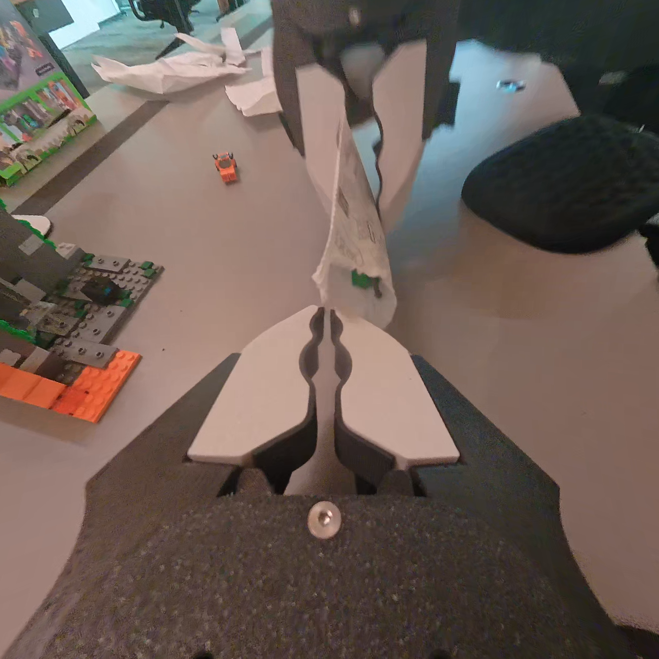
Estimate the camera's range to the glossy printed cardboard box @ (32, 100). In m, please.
0.362
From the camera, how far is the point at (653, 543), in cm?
12.0
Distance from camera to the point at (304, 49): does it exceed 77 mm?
Yes
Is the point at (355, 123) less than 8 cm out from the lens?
No
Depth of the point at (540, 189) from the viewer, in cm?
22.2
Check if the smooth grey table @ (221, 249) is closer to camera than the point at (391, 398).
No
